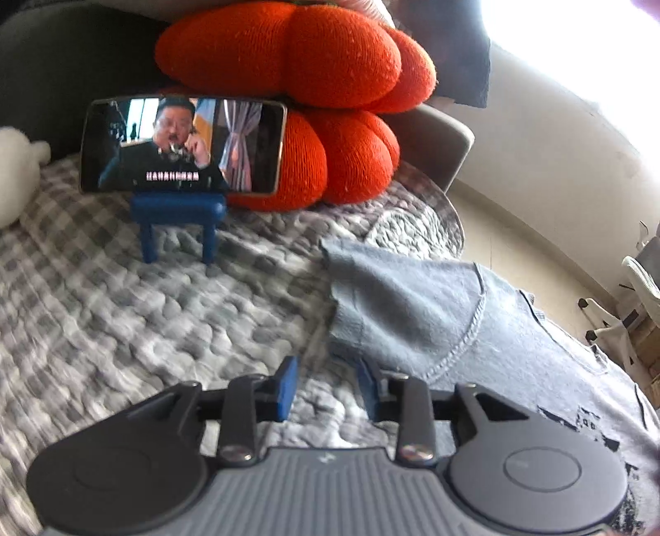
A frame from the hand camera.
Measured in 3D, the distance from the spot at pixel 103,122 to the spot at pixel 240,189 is 13.2 cm.
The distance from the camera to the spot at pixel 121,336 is 17.6 cm.
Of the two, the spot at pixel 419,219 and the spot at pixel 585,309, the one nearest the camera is the spot at pixel 419,219.
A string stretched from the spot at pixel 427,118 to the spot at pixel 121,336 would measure 52.7 cm.
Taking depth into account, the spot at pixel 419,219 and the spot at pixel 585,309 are 173.1 cm apart.
